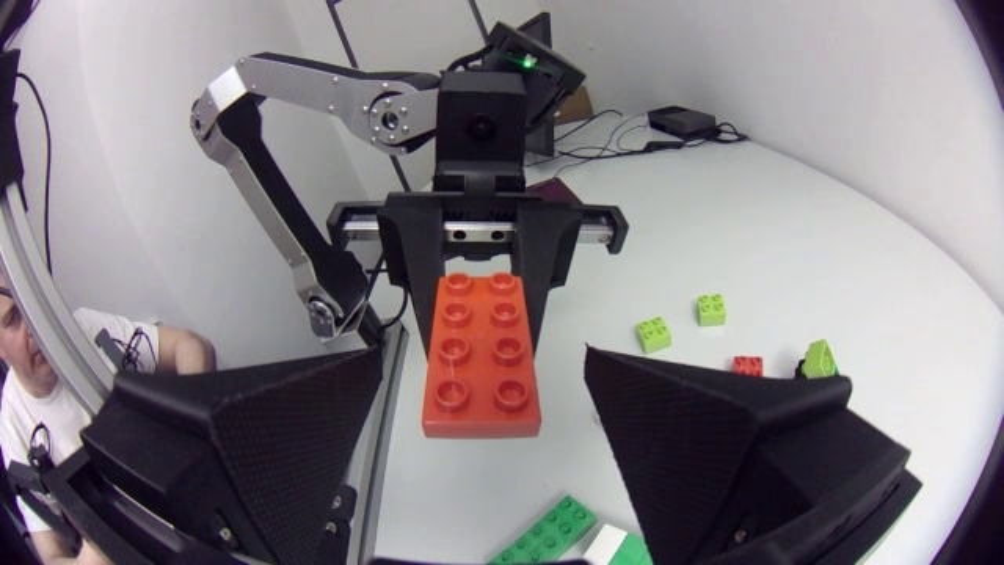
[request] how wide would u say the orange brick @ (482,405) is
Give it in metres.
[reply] The real width of the orange brick @ (482,405) is roughly 0.032 m.
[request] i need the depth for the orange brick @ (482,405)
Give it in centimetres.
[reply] Seen from the camera, the orange brick @ (482,405) lies at a depth of 9.5 cm.
